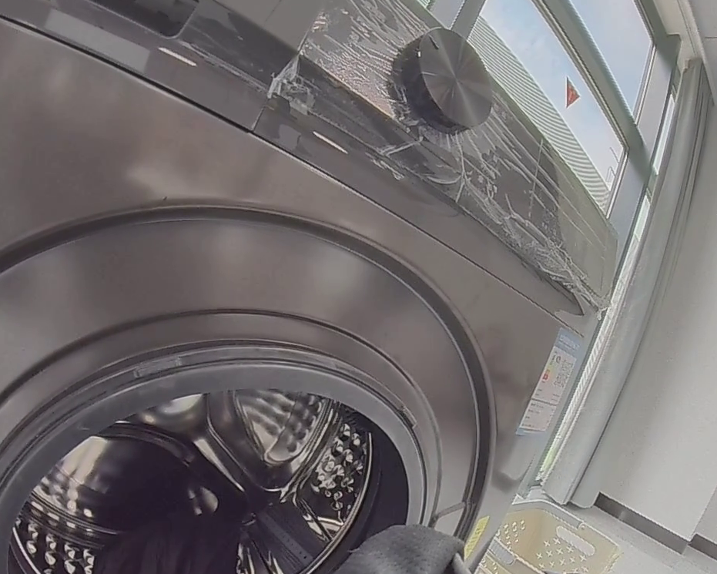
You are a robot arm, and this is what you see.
depth reading for the spot at (x=491, y=200) - 243 millimetres
the spot at (x=256, y=449) to the spot at (x=665, y=427) straight line - 2155 millimetres
farther one between the spot at (x=130, y=133) and the spot at (x=578, y=541) - the spot at (x=578, y=541)
camera proximity the spot at (x=256, y=449) vs the spot at (x=551, y=252) - the spot at (x=551, y=252)
depth to the spot at (x=665, y=427) - 1672 millimetres
range the spot at (x=130, y=133) to the spot at (x=578, y=541) - 1103 millimetres
the spot at (x=296, y=19) depth (from camera) - 161 millimetres
